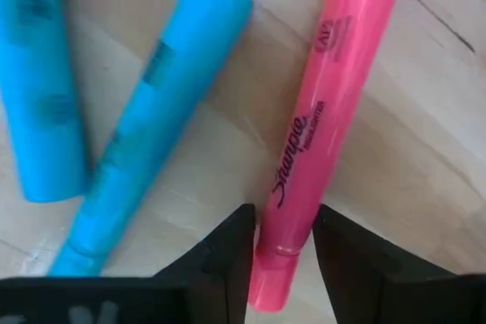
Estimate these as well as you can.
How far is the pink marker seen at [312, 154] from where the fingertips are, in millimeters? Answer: It measures 33 millimeters.
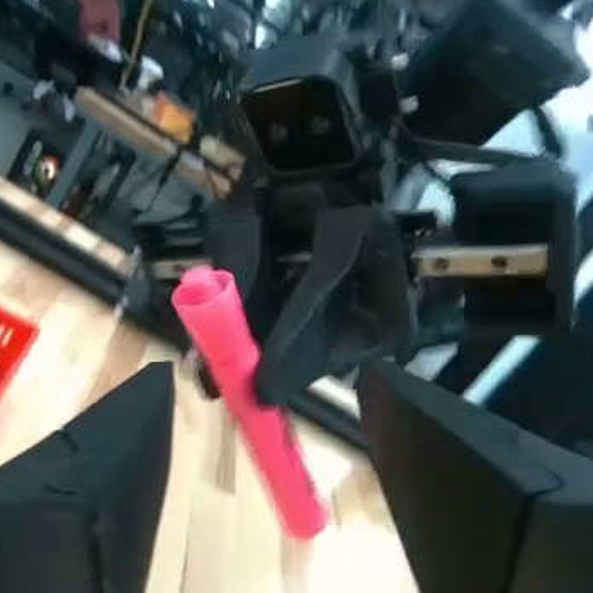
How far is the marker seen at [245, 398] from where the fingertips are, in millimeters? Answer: It measures 65 millimeters.
